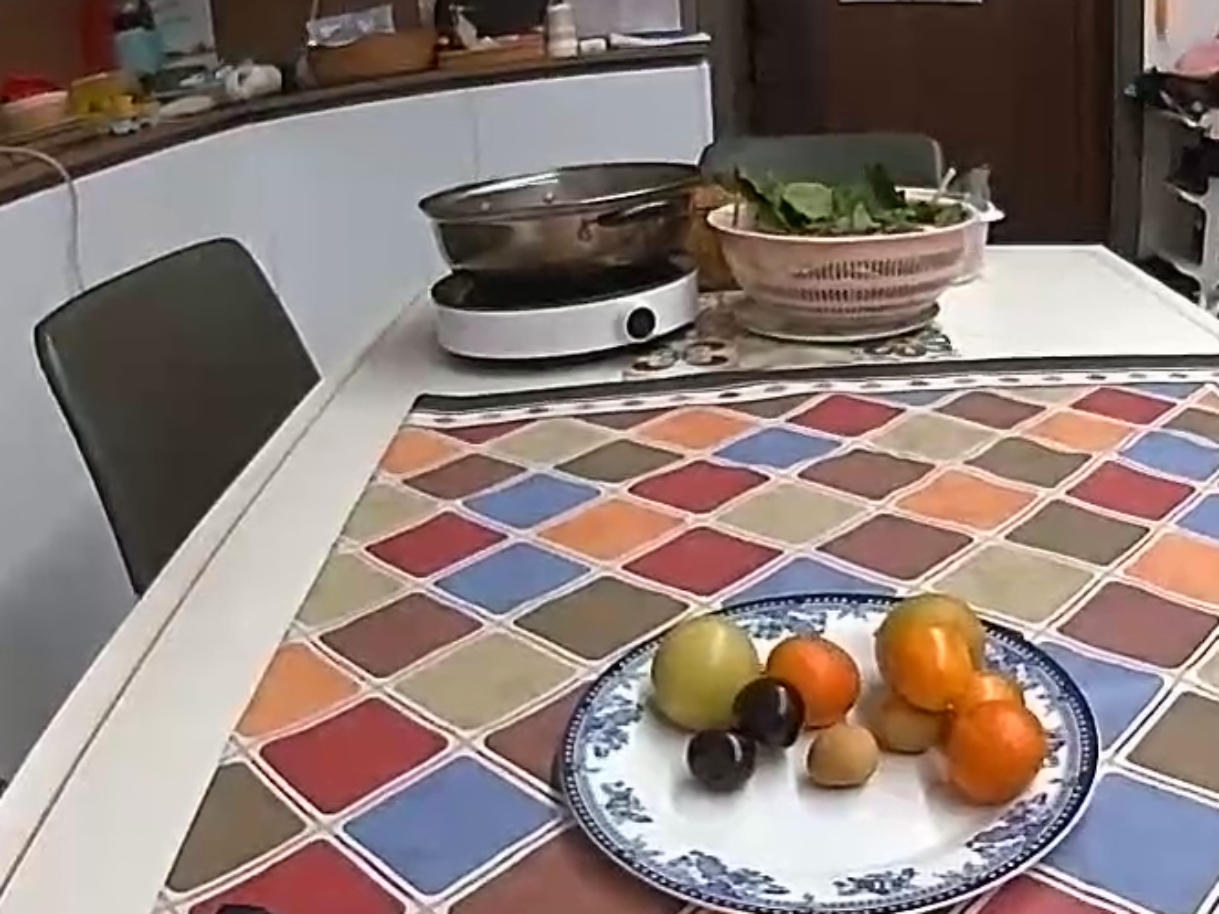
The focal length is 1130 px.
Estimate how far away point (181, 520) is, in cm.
90.5
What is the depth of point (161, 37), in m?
1.984
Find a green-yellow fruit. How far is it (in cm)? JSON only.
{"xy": [708, 668], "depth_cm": 46.8}
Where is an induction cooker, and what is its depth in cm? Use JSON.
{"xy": [571, 271], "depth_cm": 94.3}
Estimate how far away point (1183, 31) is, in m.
2.189
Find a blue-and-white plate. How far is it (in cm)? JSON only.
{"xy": [836, 874], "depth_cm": 39.4}
